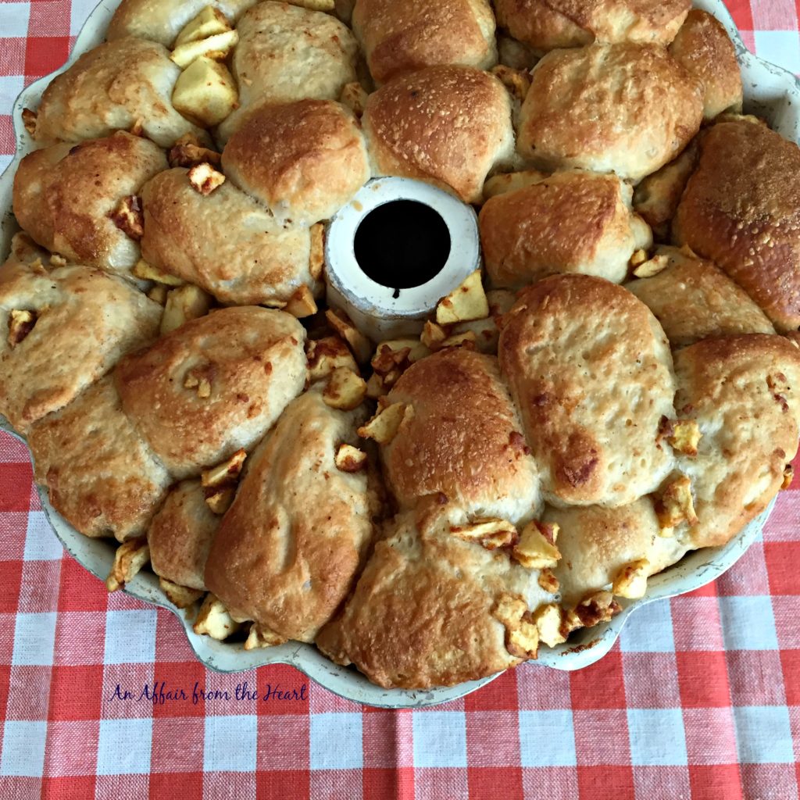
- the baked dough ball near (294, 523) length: 73 mm.
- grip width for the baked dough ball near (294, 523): 42 mm.
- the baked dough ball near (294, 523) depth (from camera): 353 mm.
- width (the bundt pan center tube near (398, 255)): 51 mm.
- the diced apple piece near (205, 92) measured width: 22 mm.
